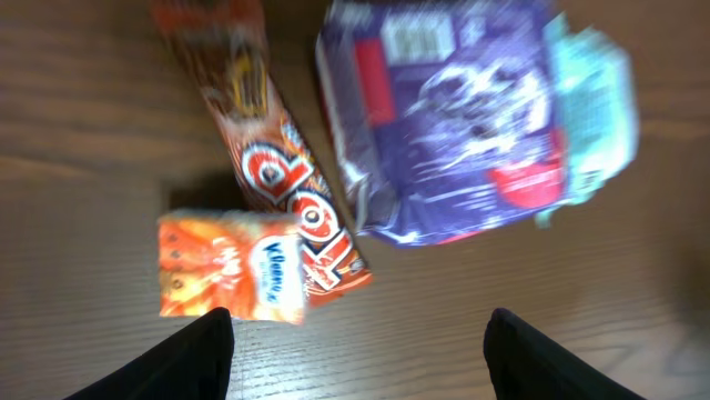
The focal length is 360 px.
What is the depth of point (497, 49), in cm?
18.1
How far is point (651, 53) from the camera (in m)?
0.29
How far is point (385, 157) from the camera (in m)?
0.17
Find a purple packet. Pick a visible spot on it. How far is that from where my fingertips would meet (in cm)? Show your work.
Where the fingertips would meet: pixel (353, 328), depth ≈ 9.5 cm
Purple packet: pixel (435, 68), depth ≈ 16.9 cm
Forward = object depth - fingertip depth = 16.9 - 9.5 = 7.4 cm
Right of the fingertips ≈ 3.8 cm
Down from the fingertips ≈ -9.6 cm
Total distance = √(forward² + right² + down²) = √(7.4² + 3.8² + (-9.6)²) = 12.7 cm
